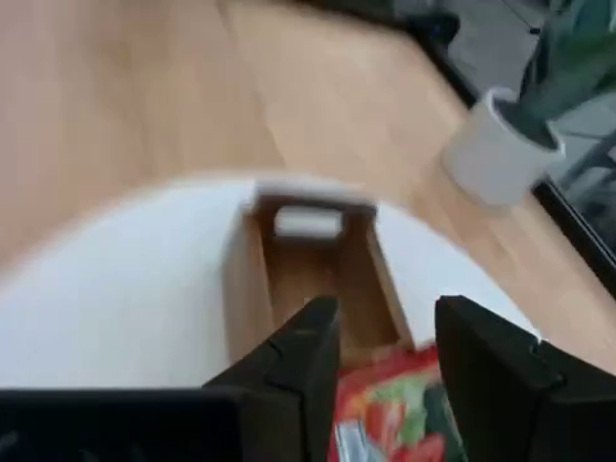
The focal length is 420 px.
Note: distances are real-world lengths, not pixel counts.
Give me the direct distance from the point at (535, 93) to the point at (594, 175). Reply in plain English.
Just about 266.0cm.
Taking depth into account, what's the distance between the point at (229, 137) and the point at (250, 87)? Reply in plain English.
About 7.3cm, straight-line.
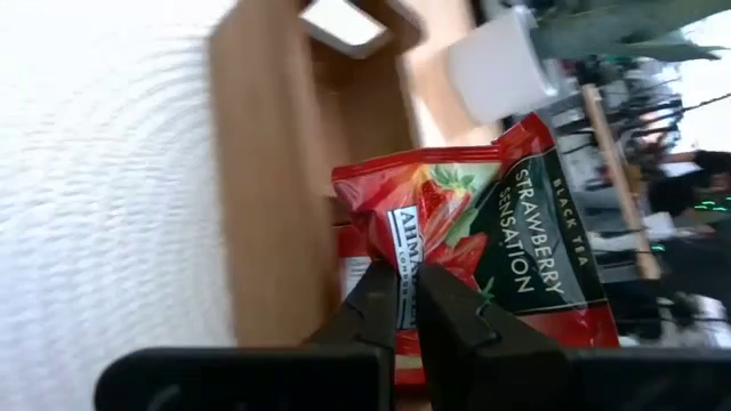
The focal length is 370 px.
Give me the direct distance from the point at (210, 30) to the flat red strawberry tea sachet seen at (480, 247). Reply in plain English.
Just about 13.9cm.
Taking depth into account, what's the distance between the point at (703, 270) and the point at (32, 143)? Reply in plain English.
About 197.1cm, straight-line.
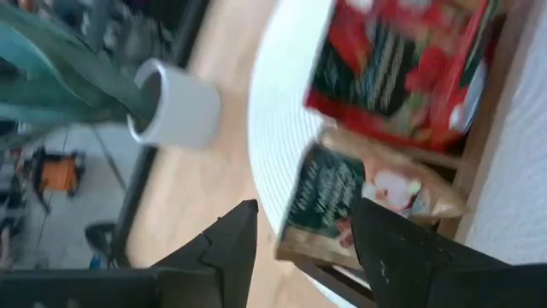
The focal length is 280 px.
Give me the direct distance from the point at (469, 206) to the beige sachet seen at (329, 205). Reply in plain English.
Just about 9.0cm.
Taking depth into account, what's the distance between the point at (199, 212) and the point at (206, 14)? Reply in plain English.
About 27.3cm, straight-line.
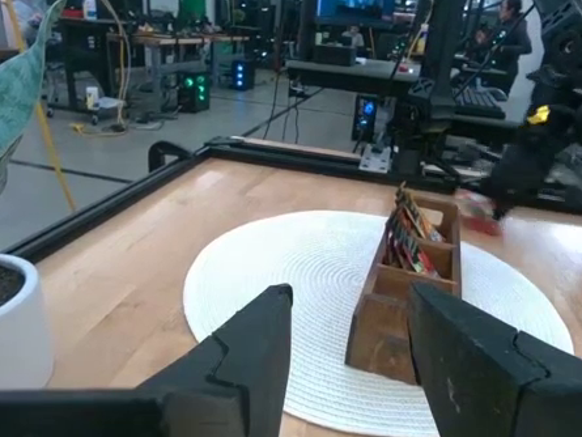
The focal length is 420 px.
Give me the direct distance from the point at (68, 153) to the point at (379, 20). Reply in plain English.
Just about 258.0cm.
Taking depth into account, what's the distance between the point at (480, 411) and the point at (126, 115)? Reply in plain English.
About 422.5cm, straight-line.
